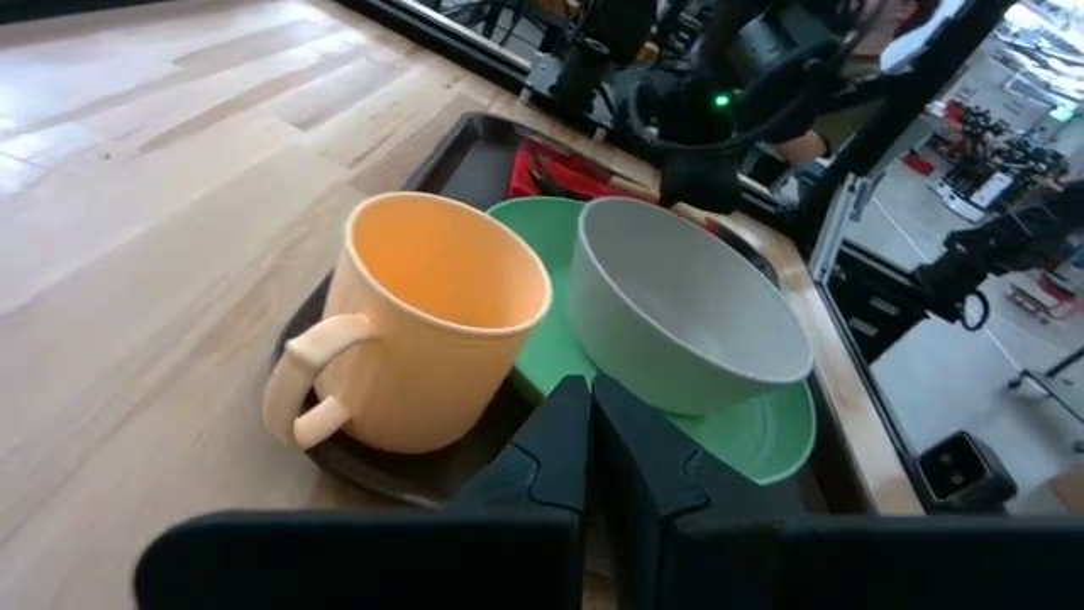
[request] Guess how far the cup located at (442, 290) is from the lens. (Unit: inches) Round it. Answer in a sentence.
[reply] Along the camera's viewing axis, the cup located at (442, 290) is 11 in out.
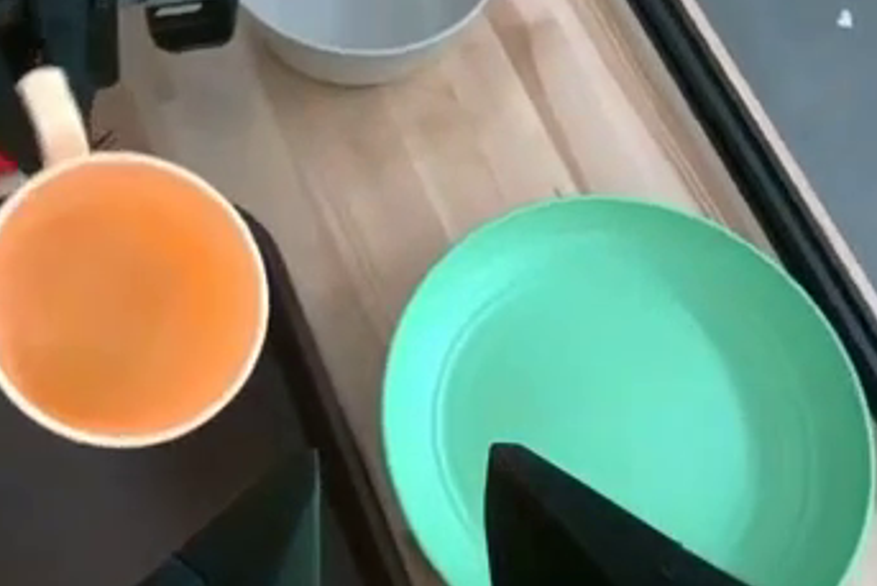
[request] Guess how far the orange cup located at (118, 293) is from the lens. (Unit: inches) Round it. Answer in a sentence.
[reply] Along the camera's viewing axis, the orange cup located at (118, 293) is 10 in out.
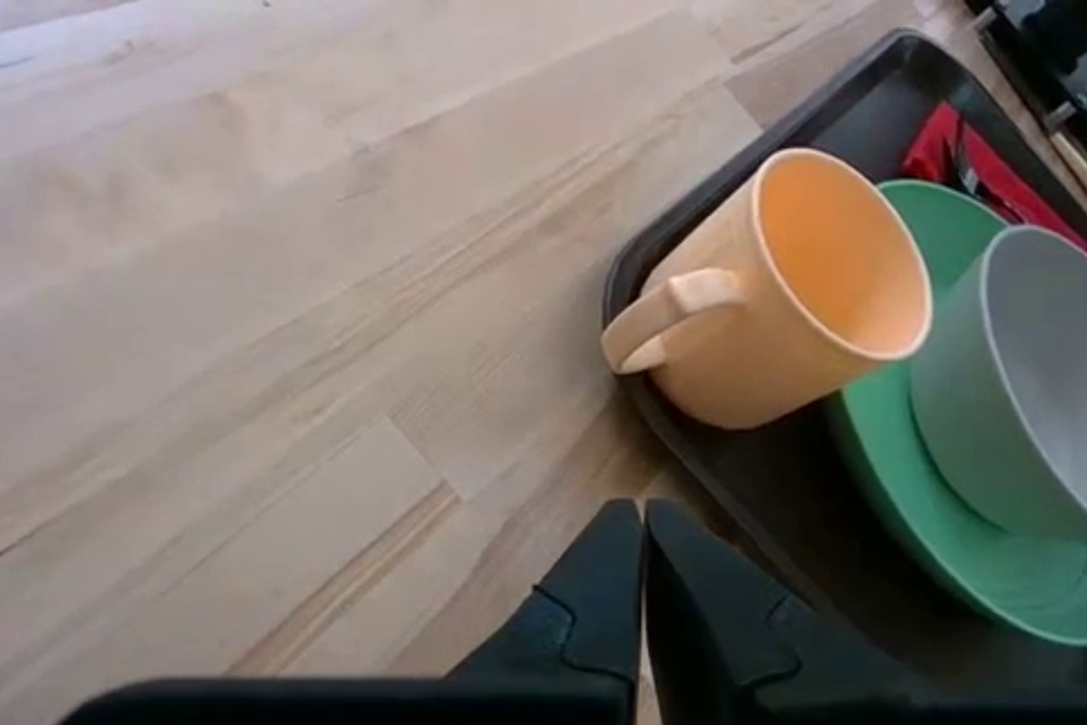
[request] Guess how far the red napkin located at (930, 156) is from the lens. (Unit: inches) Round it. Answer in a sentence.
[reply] Along the camera's viewing axis, the red napkin located at (930, 156) is 19 in out.
